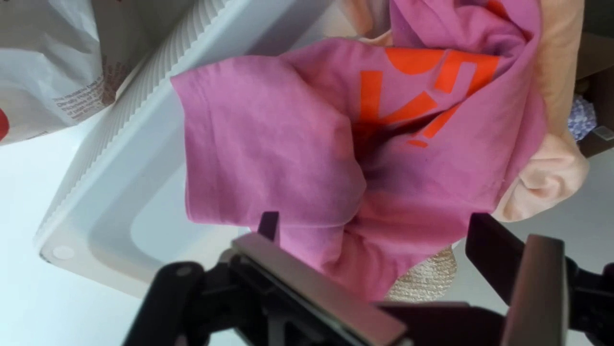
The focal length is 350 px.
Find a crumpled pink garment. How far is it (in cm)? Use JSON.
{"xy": [278, 144], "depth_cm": 18.1}
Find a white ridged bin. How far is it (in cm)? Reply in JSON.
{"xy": [115, 202], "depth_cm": 24.3}
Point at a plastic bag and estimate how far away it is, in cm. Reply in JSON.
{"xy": [53, 67], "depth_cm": 22.7}
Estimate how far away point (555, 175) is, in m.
0.226
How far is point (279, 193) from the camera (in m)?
0.183
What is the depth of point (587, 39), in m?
1.321
